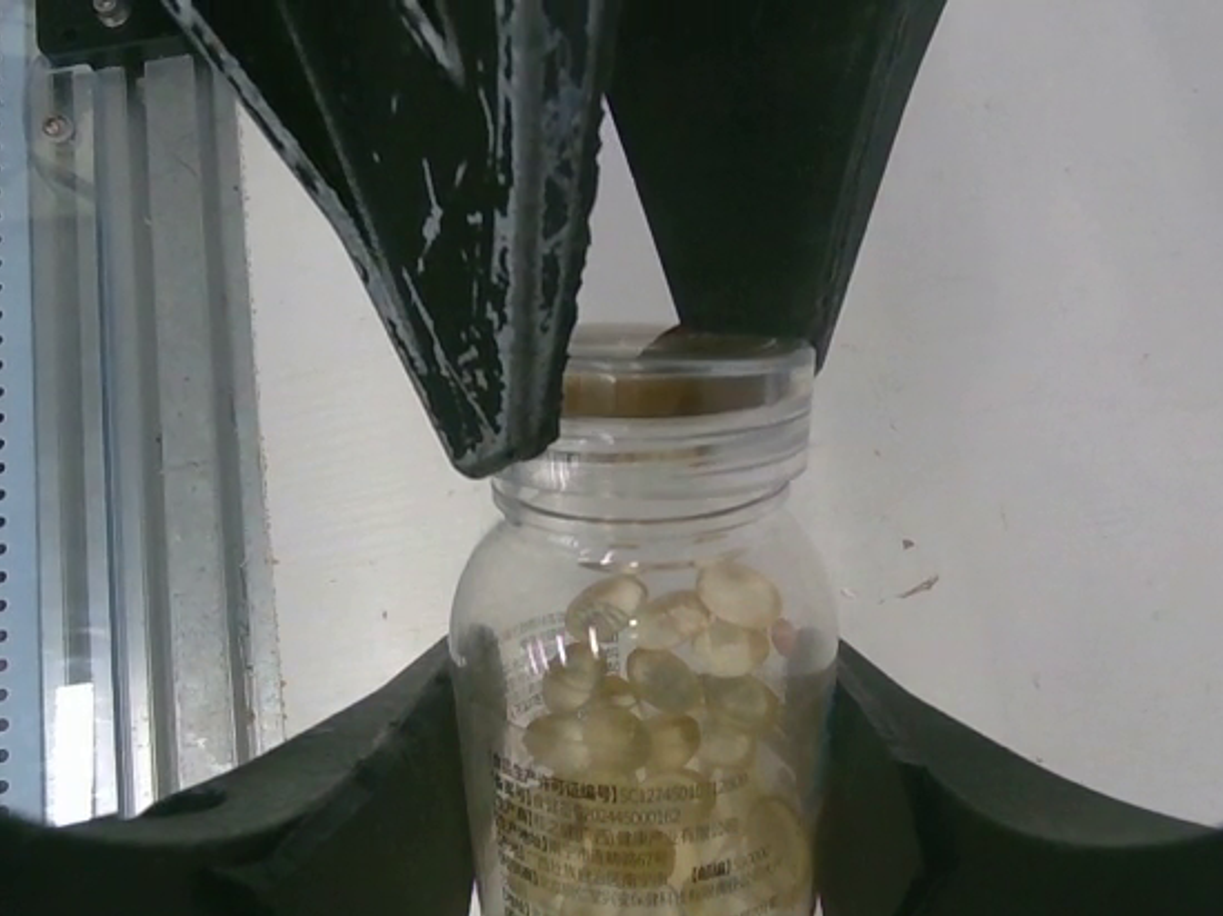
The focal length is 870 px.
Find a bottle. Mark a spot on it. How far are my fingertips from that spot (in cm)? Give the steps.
Where the fingertips would meet: at (648, 642), depth ~ 14.9 cm
Bottle: at (645, 610), depth ~ 9.5 cm
Ahead = object depth - fingertip depth = 9.5 - 14.9 = -5.4 cm
Right of the fingertips ~ 0.0 cm
Down from the fingertips ~ -1.0 cm
Total distance = sqrt(ahead**2 + right**2 + down**2) = sqrt((-5.4)**2 + 0.0**2 + (-1.0)**2) = 5.5 cm
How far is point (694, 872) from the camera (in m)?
0.10
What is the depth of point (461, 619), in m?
0.11
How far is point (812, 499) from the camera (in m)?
0.32
